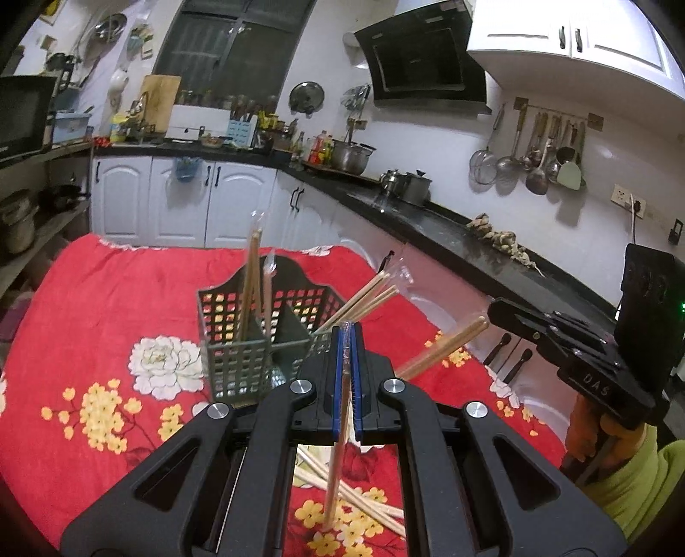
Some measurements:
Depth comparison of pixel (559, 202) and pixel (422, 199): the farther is pixel (422, 199).
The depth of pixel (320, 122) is 7ft.
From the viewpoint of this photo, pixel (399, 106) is 5ft away.
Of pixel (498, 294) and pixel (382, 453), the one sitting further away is pixel (498, 294).
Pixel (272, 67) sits 6ft from the camera.
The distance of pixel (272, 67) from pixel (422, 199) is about 6ft.
